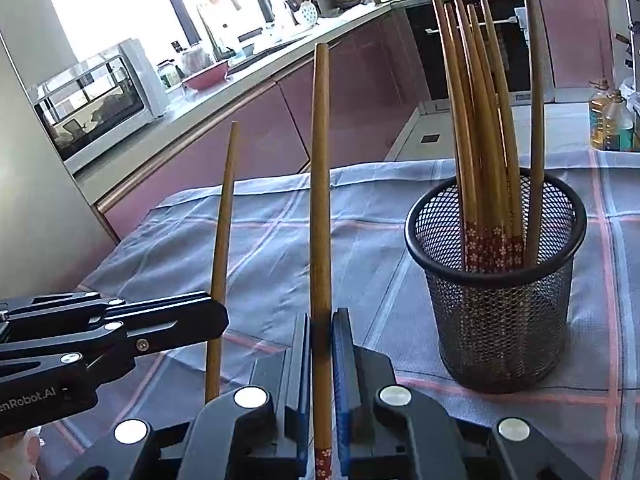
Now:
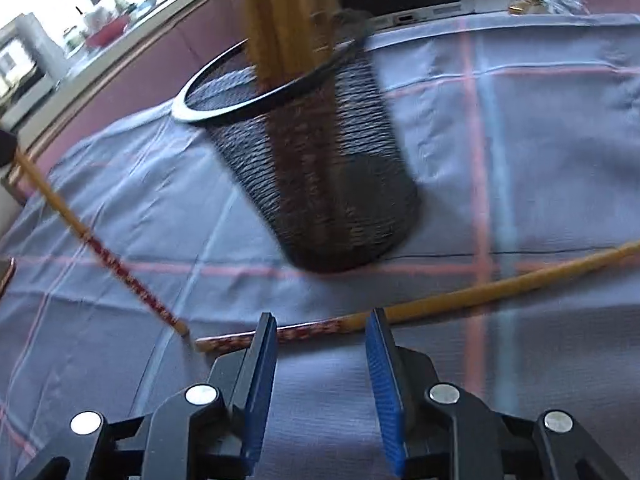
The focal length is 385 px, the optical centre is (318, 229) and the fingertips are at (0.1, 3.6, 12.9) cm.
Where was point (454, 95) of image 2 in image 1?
[591, 238]
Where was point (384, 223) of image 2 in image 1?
[544, 360]
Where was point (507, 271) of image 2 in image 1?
[629, 404]
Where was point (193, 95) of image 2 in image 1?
[413, 230]
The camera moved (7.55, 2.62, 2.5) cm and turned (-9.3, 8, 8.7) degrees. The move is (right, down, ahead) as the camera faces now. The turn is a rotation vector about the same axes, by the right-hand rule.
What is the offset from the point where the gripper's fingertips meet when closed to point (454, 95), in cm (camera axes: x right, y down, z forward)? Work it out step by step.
In image 1: (591, 238)
Lens distortion: too large to triangulate
Estimated depth: about 23.0 cm
Right of the camera: about 9.0 cm
Down from the camera: about -8.8 cm
Offset = (right, down, depth) - fingertips = (9.0, -8.8, 23.0) - (0.1, 3.6, 12.9) = (8.9, -12.4, 10.1) cm
Is that point where the fingertips would close? no
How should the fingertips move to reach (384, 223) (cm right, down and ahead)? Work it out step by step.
In image 1: (544, 360)
Lens distortion: too large to triangulate
Estimated depth: about 17.3 cm
Right of the camera = (x - centre x) * depth / focal length = (384 - 318) * 17.3 / 385 = 3.0 cm
Down from the camera = (y - centre y) * depth / focal length = (223 - 229) * 17.3 / 385 = -0.3 cm
Offset = (right, down, depth) - fingertips = (3.0, -0.3, 17.3) - (0.1, 3.6, 12.9) = (2.9, -3.9, 4.4) cm
Is that point where the fingertips would close? no
